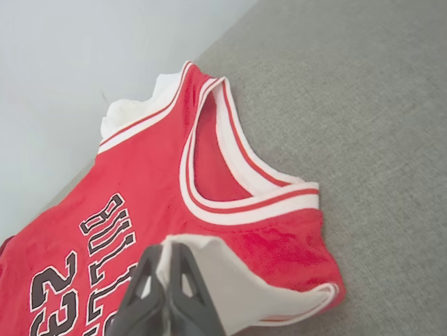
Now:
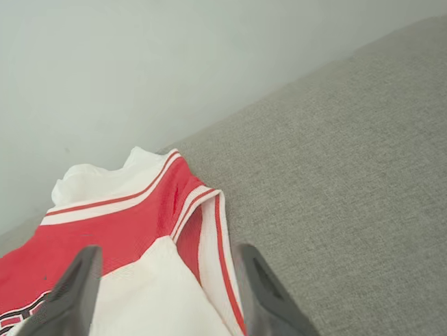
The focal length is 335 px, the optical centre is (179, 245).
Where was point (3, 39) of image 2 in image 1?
[32, 11]
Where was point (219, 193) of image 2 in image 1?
[224, 80]
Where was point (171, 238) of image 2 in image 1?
[195, 124]
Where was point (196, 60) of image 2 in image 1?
out of view
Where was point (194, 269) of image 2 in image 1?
[215, 140]
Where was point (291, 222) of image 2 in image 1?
[283, 84]
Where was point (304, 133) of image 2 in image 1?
[291, 14]
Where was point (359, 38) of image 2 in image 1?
out of view
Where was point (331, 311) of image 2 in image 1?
[313, 132]
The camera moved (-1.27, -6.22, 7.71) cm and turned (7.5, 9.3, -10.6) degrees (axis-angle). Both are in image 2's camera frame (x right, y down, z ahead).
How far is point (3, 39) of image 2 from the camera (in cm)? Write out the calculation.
Match in image 1: (32, 11)
Lens distortion: too large to triangulate
Depth by eye: about 37.8 cm
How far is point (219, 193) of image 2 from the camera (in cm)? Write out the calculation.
Match in image 1: (224, 80)
Lens distortion: small
Without the rotation = (224, 80) rotated by (-7.5, -9.3, 10.6) degrees = (192, 139)
Parallax in y = 139 - 193 = -54 px
Pixels from centre = 139 - 245 = -106 px
Depth = (focal length * move down - pixels from centre * move ahead) / parallax = (335 * (-6.22) - (-106) * 7.71) / (-54) = (-2083.7 - (-817.26)) / (-54) = -1266.44 / (-54) = 23.5 cm
